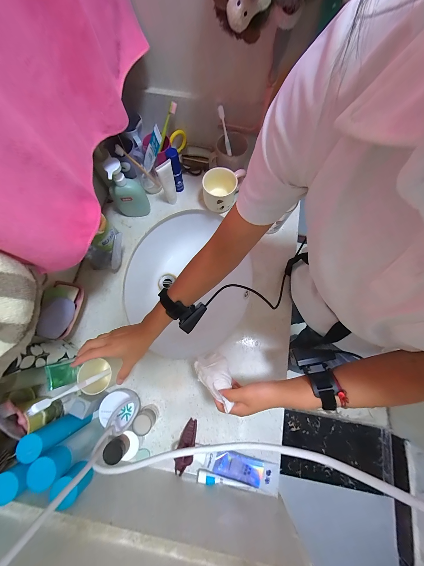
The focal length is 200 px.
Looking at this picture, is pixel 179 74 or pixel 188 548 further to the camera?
pixel 179 74

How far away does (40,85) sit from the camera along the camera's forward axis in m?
0.258

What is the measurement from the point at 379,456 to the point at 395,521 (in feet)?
0.935

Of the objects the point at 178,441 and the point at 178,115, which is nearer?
the point at 178,441

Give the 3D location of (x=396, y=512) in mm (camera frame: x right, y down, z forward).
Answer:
(940, 1166, 1042)

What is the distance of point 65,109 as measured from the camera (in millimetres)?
298

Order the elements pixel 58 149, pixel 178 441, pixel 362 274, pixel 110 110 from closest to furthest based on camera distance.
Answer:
pixel 362 274
pixel 58 149
pixel 110 110
pixel 178 441

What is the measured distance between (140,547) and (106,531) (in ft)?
0.173

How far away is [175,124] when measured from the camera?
1.934ft

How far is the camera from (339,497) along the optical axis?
106.4cm

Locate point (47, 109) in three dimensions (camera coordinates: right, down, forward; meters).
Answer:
(-0.217, -0.228, 0.269)

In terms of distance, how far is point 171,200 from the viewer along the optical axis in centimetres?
59.6

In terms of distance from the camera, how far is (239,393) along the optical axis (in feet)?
1.129

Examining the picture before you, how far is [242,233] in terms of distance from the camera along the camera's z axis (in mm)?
313

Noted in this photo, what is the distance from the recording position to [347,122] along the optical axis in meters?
0.145

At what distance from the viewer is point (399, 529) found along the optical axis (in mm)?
1018

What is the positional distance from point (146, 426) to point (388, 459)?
4.645 ft

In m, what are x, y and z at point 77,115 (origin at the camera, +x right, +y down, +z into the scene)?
(-0.209, -0.260, 0.318)

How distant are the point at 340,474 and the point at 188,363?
4.124 ft

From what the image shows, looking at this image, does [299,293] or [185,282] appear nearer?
[185,282]

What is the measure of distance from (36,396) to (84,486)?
24.4cm

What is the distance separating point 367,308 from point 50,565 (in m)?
0.512

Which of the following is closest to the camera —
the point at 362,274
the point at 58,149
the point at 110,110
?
the point at 362,274
